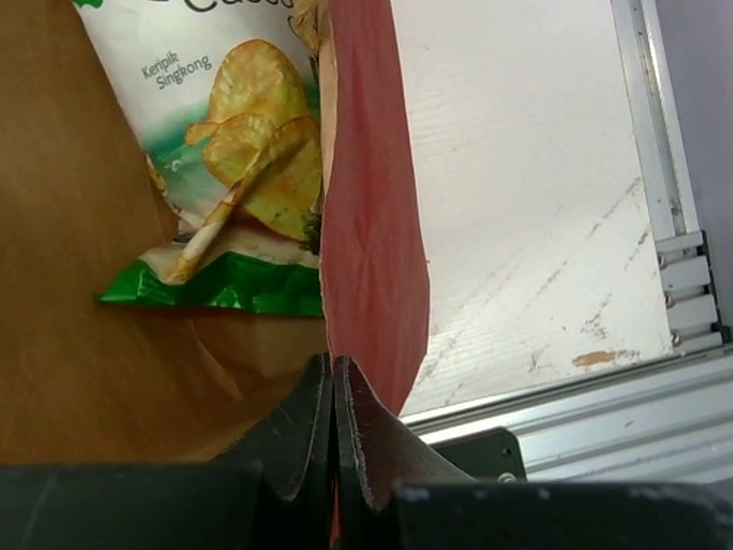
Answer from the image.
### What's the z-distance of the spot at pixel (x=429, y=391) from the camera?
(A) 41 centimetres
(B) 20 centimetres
A

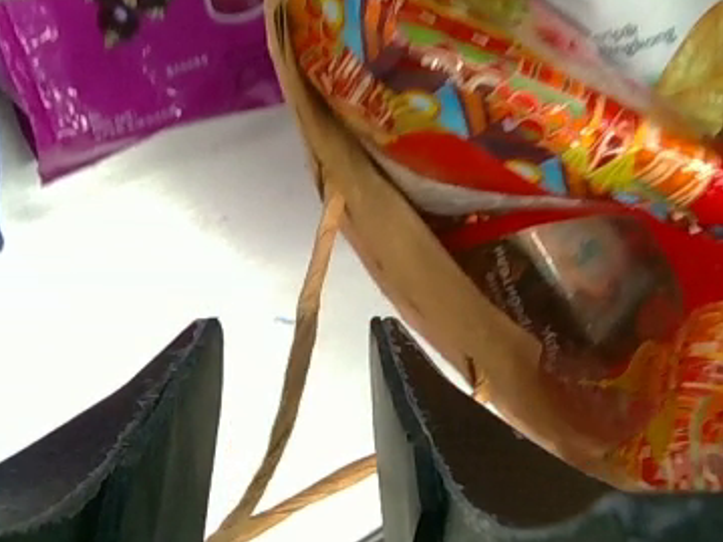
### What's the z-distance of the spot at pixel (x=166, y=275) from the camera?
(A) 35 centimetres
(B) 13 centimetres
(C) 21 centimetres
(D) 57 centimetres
A

